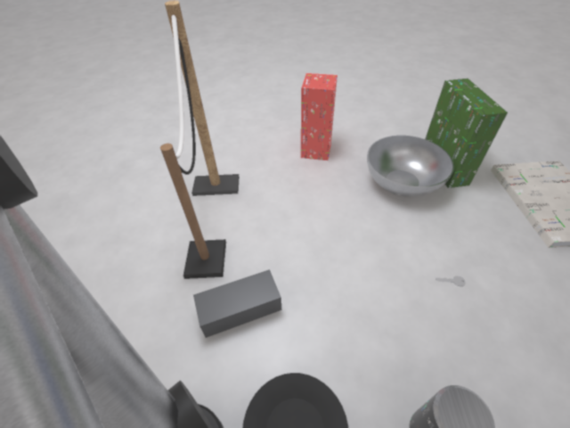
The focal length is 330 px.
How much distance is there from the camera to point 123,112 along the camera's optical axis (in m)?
1.085

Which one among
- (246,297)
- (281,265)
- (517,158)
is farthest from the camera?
(517,158)

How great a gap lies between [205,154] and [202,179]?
0.101 metres

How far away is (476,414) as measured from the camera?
375mm

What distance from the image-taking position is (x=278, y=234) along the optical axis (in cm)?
71.7

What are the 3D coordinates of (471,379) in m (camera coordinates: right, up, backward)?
(0.291, -0.258, -0.511)

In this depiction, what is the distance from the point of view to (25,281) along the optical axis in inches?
7.47

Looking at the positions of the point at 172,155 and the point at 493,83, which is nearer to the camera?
the point at 172,155

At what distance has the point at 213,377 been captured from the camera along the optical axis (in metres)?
0.523

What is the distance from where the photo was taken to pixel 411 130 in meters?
0.972

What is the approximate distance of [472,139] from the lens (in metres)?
0.697

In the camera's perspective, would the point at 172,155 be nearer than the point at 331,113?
Yes

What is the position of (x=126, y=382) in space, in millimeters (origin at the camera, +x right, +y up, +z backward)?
(-142, -152, -296)

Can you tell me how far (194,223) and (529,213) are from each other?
711 mm

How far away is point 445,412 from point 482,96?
2.055ft

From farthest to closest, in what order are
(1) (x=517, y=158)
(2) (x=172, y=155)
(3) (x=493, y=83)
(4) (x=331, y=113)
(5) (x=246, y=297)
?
1. (3) (x=493, y=83)
2. (1) (x=517, y=158)
3. (4) (x=331, y=113)
4. (5) (x=246, y=297)
5. (2) (x=172, y=155)

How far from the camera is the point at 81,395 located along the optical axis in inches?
7.22

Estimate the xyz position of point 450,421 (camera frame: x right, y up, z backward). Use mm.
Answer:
(187, -234, -371)

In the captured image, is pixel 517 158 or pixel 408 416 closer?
pixel 408 416

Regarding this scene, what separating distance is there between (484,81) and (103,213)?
129.1 centimetres

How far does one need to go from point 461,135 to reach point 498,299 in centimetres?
35.0

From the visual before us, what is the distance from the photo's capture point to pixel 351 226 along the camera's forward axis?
2.385 feet

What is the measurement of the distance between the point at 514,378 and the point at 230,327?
0.461m
